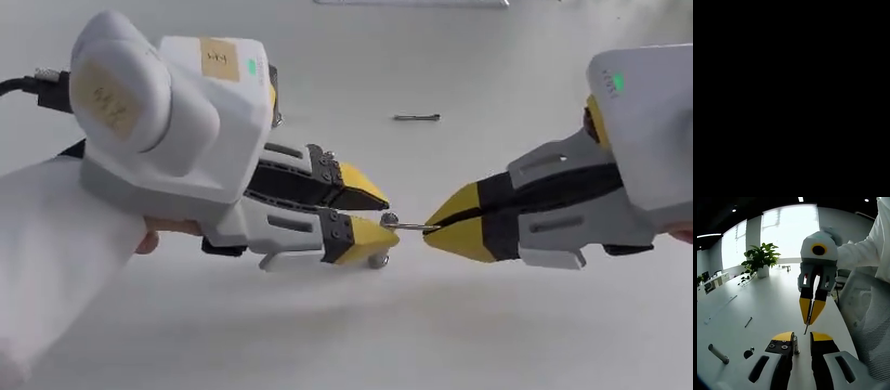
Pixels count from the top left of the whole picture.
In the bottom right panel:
Is the metal pin at x=796, y=344 in front of pixel x=870, y=278, as seen from the camera? yes
Is pixel x=809, y=266 in front of pixel x=860, y=317, as seen from the camera? yes
Is pixel x=817, y=337 in front of pixel x=849, y=267, as seen from the camera? yes
Is pixel x=783, y=284 in front of pixel x=736, y=279, as seen from the camera? yes
Distance from pixel x=860, y=317 to the metal pin at x=796, y=344 (cm)? Roughly is fine. Just the number. 23
